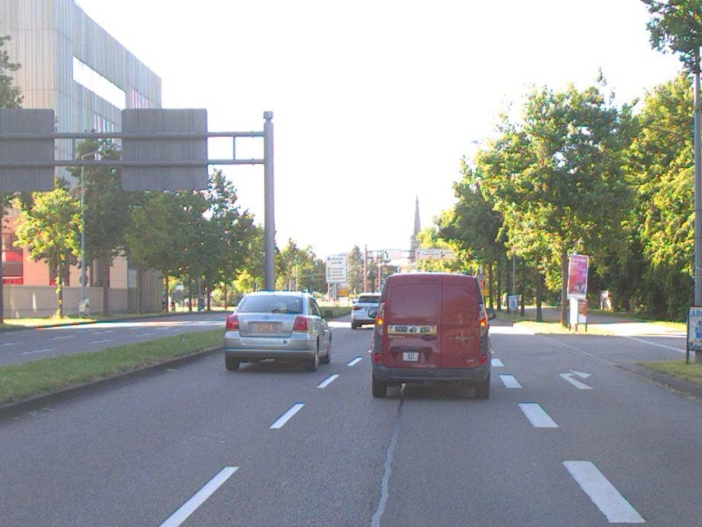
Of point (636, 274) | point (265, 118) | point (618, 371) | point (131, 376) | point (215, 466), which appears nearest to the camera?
point (215, 466)

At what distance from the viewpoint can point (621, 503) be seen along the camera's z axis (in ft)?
29.4

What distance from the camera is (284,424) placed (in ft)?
47.4

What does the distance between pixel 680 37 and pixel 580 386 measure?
5.77m

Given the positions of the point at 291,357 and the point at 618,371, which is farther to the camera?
the point at 618,371

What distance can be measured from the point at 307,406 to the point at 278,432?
2976mm

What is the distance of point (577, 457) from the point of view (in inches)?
452

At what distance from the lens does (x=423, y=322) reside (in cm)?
1696

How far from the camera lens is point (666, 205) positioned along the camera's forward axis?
60099 millimetres

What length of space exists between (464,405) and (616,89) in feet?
115

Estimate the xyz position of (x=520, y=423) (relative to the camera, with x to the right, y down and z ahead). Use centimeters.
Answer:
(202, 182, 1452)

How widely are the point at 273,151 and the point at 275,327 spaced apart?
25.5 m

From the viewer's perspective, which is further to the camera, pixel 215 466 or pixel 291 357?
pixel 291 357

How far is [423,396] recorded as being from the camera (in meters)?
18.4

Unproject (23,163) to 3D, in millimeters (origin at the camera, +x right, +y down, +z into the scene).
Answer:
(-12366, -3590, 47838)

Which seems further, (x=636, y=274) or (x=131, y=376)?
(x=636, y=274)

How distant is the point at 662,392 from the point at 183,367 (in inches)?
384

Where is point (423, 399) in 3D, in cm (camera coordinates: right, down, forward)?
(106, 189, 1776)

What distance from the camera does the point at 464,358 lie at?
1699cm

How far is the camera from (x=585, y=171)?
155 ft

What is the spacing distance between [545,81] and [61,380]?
1407 inches

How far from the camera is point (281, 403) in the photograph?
16994mm

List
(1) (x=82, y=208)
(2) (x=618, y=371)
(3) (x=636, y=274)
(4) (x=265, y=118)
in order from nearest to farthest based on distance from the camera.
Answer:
(2) (x=618, y=371), (4) (x=265, y=118), (3) (x=636, y=274), (1) (x=82, y=208)
